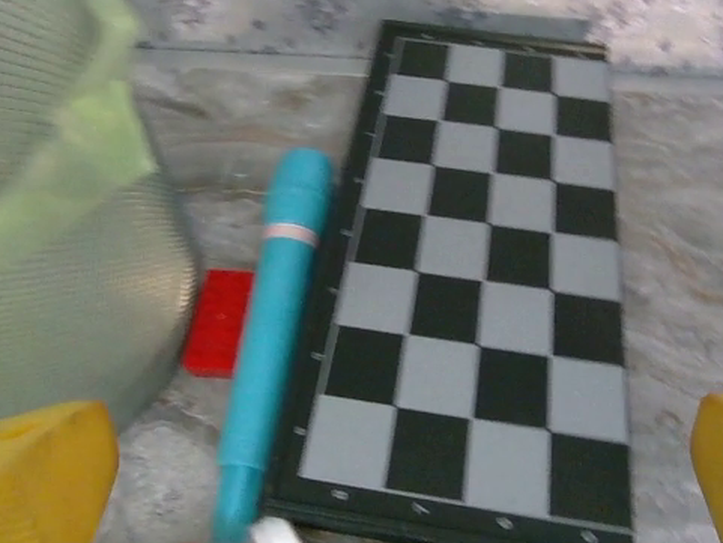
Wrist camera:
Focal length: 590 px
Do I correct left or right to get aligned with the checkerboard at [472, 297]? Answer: right
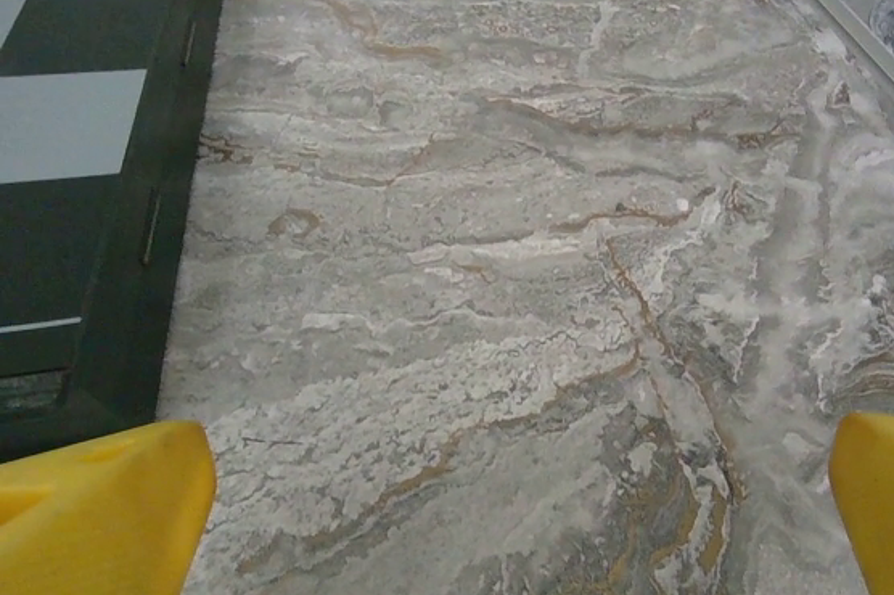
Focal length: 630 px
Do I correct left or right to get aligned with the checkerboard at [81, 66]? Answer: left
